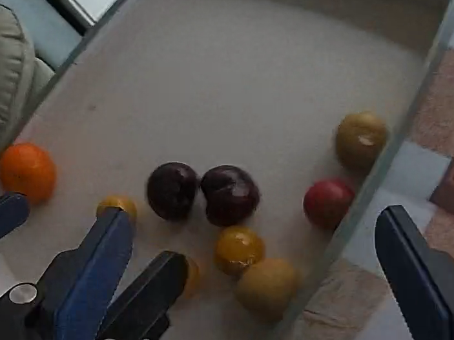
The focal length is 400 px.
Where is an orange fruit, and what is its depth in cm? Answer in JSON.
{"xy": [27, 169], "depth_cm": 21.9}
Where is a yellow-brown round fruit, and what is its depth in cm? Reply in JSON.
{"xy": [270, 282], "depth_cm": 14.6}
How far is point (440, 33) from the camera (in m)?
0.170
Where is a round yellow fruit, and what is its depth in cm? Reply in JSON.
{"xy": [360, 137], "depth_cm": 16.7}
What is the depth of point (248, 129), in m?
0.214
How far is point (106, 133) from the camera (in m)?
0.248
